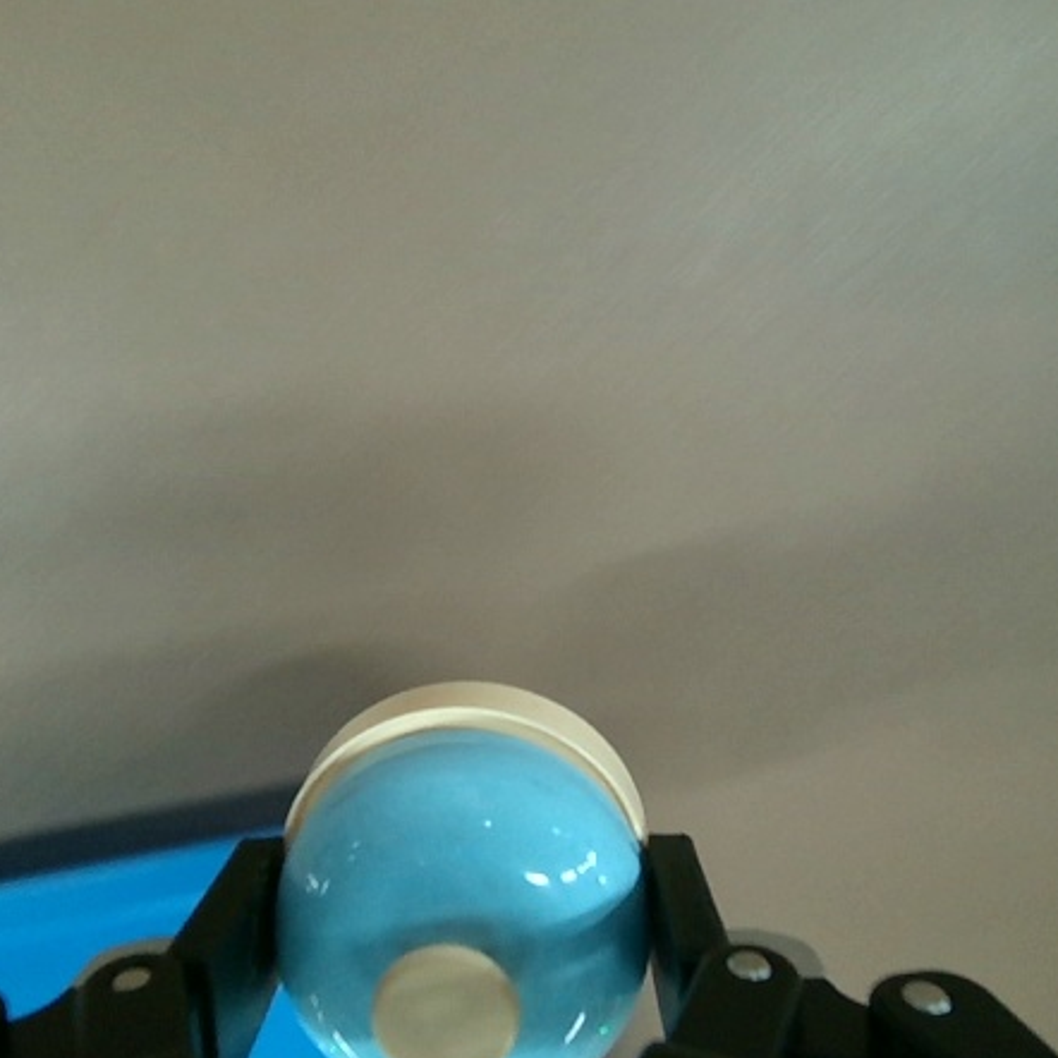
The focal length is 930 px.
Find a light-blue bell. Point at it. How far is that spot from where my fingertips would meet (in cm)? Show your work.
Where the fingertips would meet: at (464, 874), depth ~ 16.4 cm
Light-blue bell: at (463, 903), depth ~ 12.3 cm
Forward = object depth - fingertip depth = 12.3 - 16.4 = -4.1 cm
Right of the fingertips ~ 0.3 cm
Down from the fingertips ~ -1.1 cm
Distance = sqrt(forward**2 + right**2 + down**2) = sqrt((-4.1)**2 + 0.3**2 + (-1.1)**2) = 4.3 cm
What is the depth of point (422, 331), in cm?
22.2
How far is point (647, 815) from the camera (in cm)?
24.7
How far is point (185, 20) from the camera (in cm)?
20.9
